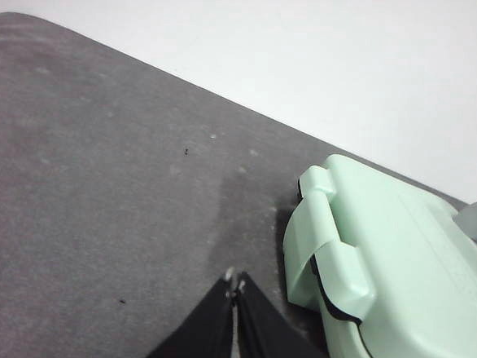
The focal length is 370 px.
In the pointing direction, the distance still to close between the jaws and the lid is 11.6 centimetres.
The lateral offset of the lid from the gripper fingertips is 11.3 centimetres to the right.
